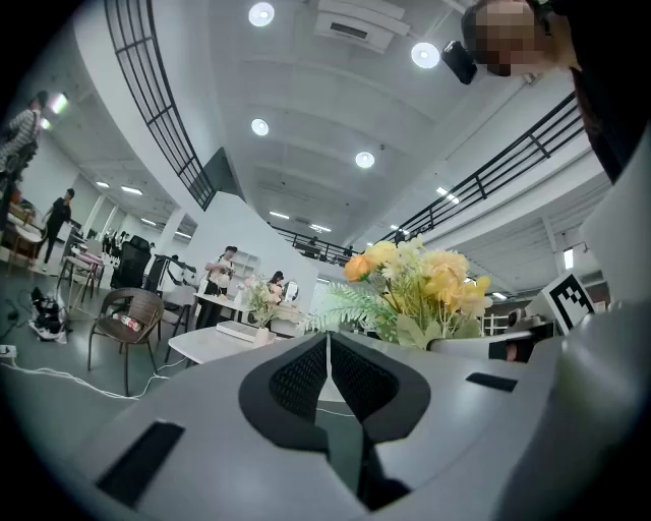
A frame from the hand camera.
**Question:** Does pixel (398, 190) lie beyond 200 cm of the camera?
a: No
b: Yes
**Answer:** b: Yes

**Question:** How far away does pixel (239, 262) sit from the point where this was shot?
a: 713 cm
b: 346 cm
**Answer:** b: 346 cm

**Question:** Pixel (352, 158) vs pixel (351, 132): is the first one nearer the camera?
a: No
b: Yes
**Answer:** a: No

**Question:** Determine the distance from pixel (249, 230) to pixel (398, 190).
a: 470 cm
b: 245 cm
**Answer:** a: 470 cm

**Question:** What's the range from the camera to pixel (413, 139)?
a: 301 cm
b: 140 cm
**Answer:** a: 301 cm

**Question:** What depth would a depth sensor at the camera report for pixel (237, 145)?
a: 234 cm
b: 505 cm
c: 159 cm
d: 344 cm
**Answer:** d: 344 cm

